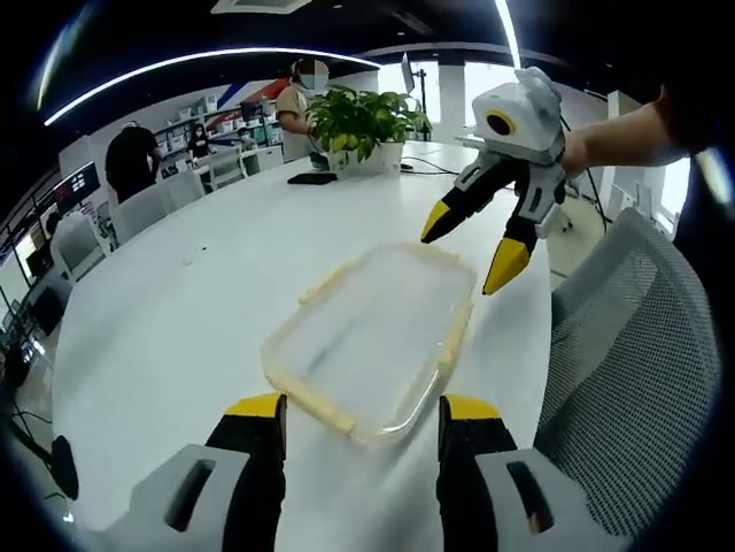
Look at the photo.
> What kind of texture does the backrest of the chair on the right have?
A fine grey mesh
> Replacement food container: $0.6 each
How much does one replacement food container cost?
$0.6
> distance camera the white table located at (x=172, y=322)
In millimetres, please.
259 mm
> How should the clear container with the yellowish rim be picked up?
Grip it gently by its rim and keep it level so the thin plastic doesn't bend.
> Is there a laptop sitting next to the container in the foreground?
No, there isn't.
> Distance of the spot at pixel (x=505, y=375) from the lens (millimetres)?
188 mm
